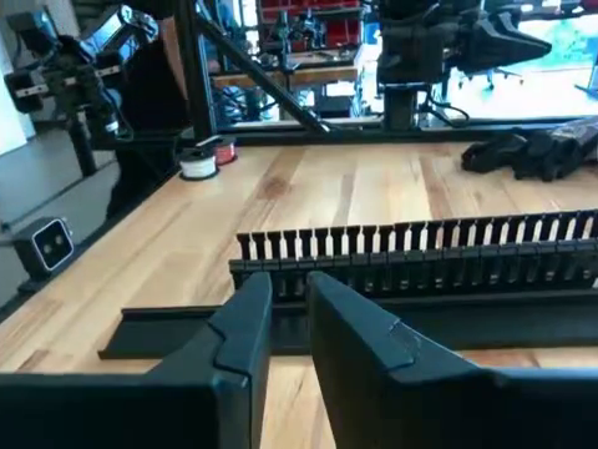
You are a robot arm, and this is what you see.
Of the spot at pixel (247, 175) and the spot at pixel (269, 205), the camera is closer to the spot at pixel (269, 205).
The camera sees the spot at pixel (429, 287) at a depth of 0.314 m.
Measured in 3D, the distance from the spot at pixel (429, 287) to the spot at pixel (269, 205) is 0.273 m.
